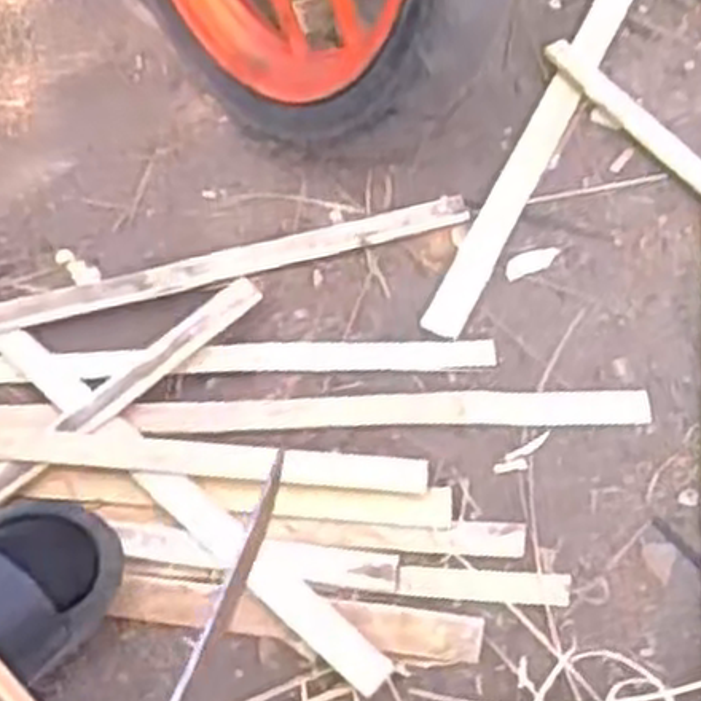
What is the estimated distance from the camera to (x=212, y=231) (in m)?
0.980

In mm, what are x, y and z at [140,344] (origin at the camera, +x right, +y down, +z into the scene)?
(-160, -4, 895)

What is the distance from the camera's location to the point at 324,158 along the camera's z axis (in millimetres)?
996

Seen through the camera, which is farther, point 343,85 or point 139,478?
point 343,85

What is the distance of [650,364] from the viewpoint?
0.871 meters

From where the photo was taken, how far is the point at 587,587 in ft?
2.555

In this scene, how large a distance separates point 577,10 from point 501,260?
0.321m

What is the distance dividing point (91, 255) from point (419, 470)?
1.118ft

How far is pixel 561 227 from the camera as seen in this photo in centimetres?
95.7

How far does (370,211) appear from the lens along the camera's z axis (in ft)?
3.199

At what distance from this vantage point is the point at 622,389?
861mm

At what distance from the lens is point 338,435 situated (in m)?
0.856

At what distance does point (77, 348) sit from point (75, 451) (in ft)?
0.343

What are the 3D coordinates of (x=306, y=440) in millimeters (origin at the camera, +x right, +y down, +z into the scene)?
(-32, 66, 852)

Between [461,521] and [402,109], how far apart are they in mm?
298

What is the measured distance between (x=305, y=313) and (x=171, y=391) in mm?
125

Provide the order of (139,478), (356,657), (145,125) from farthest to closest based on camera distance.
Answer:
(145,125), (139,478), (356,657)

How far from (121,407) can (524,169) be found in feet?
1.301

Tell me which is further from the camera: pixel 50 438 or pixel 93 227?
pixel 93 227

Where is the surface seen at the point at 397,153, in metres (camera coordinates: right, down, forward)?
(0.041, -0.169, 1.005)

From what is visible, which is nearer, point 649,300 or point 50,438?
point 50,438

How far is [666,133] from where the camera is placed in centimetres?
100.6

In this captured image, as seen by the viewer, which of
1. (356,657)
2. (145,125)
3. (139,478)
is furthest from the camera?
(145,125)
